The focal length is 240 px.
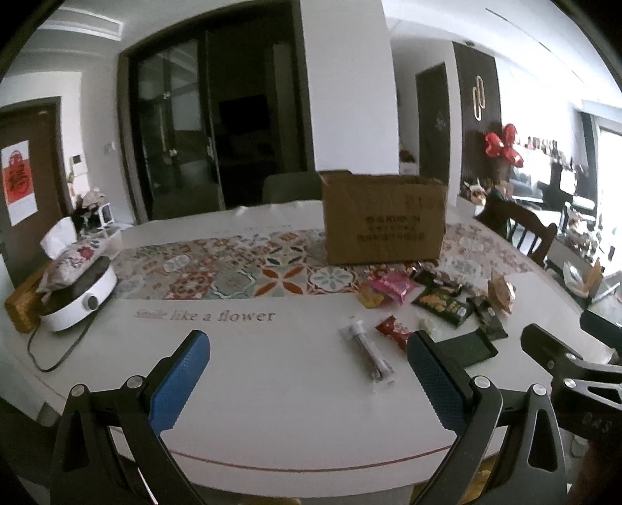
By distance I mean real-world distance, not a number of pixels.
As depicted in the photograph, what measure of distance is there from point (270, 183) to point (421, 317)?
77.2 cm

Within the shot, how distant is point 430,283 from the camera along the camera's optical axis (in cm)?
36.1

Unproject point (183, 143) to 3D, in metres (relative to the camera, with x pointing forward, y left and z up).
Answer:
(1.504, 0.966, 0.939)

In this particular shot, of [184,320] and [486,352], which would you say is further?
[184,320]

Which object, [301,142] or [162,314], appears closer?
[162,314]

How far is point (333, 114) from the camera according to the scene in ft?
4.409

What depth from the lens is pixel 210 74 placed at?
125.3cm

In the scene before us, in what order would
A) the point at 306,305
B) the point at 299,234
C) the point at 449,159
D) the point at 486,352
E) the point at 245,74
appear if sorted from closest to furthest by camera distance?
1. the point at 486,352
2. the point at 306,305
3. the point at 299,234
4. the point at 245,74
5. the point at 449,159

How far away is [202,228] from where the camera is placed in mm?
736

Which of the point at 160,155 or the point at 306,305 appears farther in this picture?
the point at 160,155

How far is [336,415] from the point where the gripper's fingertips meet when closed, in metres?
0.135

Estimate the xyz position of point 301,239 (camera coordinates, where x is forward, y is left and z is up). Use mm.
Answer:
(579, 17, 59)

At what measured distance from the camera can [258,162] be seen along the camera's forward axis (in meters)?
1.663

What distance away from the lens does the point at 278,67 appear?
1.302 m

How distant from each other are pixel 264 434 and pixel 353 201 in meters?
0.353

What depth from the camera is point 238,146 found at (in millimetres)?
1584

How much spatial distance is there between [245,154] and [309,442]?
1811mm

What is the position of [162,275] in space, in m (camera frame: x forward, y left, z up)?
(0.478, 0.336, -0.026)

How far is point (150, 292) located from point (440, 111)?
3492 mm

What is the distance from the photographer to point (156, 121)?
138.3 centimetres

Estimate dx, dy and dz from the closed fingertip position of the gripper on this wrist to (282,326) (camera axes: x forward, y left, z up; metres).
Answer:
(0.191, 0.035, -0.051)

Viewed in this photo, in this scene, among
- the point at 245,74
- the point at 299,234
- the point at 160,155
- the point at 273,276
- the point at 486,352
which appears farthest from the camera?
the point at 160,155

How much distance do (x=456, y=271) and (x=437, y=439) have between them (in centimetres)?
33.0

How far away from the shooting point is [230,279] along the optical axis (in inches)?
17.38

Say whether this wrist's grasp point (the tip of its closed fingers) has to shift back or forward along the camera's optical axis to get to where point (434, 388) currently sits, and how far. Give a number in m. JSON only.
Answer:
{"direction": "back", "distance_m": 0.056}

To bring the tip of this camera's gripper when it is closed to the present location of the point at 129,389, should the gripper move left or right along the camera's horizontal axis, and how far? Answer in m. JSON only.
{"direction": "left", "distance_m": 0.061}

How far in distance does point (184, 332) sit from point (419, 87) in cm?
405.3
